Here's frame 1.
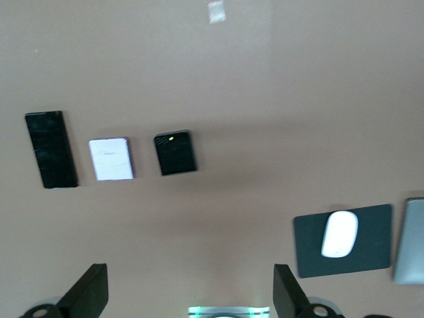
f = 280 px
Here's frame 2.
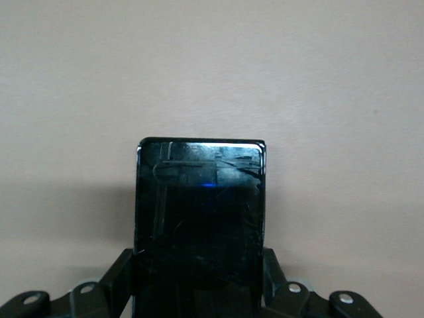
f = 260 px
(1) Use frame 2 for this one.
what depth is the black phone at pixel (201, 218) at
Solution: 5 in
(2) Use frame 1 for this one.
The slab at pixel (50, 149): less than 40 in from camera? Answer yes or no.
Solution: yes
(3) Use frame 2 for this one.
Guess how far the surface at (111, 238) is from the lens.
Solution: 6 in
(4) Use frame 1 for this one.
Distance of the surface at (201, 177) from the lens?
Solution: 22 in
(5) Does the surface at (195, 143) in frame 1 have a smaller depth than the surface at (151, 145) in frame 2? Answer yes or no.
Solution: no
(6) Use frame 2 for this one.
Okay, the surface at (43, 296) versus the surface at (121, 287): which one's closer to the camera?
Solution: the surface at (43, 296)
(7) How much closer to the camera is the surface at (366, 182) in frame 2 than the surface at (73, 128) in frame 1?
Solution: 15 in
